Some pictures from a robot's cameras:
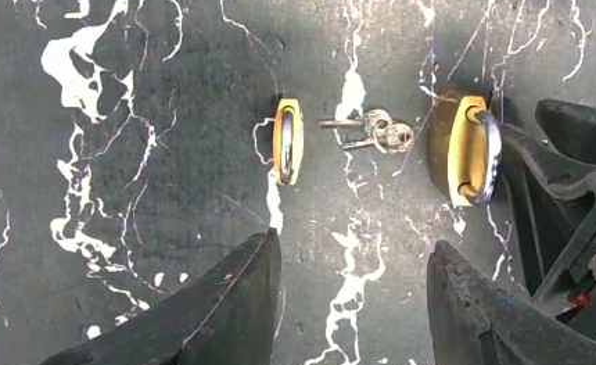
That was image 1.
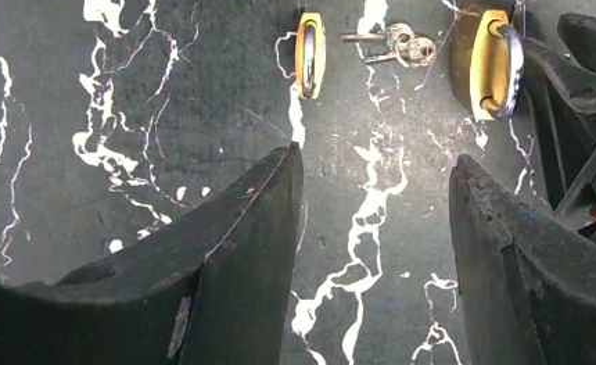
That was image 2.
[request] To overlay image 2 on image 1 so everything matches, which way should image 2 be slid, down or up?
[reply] down
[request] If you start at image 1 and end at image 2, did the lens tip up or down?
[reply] down
